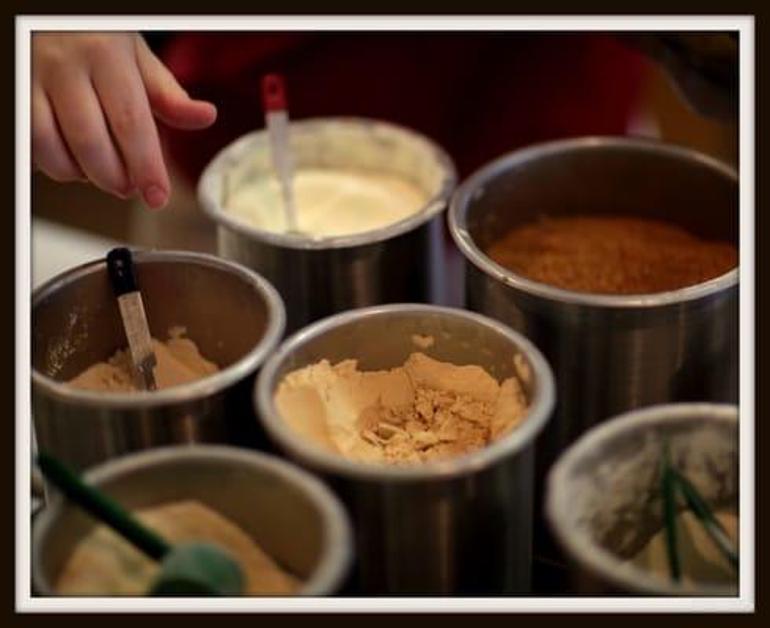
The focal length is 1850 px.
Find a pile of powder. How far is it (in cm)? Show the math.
Position in the image: (398, 410)
Endpoints: (275, 404), (524, 410)
Size in pixels = sqrt((524 - 275)^2 + (410 - 404)^2) = 249 px
Physical size: about 13.8 cm
Depth = focal length * physical size / size in pixels = 1850 * 13.8 / 249 = 102.5 cm
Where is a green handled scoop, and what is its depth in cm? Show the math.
Position in the image: (172, 559)
Endpoints: (38, 465), (238, 594)
Size in pixels = sqrt((238 - 38)^2 + (594 - 465)^2) = 238 px
Physical size: about 11.5 cm
Depth = focal length * physical size / size in pixels = 1850 * 11.5 / 238 = 89.4 cm
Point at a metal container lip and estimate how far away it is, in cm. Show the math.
Position in the image: (227, 454)
Endpoints: (57, 495), (346, 517)
Size in pixels = sqrt((346 - 57)^2 + (517 - 495)^2) = 290 px
Physical size: about 14.0 cm
Depth = focal length * physical size / size in pixels = 1850 * 14.0 / 290 = 89.3 cm
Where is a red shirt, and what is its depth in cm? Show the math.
Position in the image: (412, 85)
Endpoints: (172, 71), (638, 85)
Size in pixels = sqrt((638 - 172)^2 + (85 - 71)^2) = 466 px
Physical size: about 37.2 cm
Depth = focal length * physical size / size in pixels = 1850 * 37.2 / 466 = 147.7 cm
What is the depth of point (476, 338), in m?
1.03
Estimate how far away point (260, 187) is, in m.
1.33
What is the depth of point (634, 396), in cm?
107.9
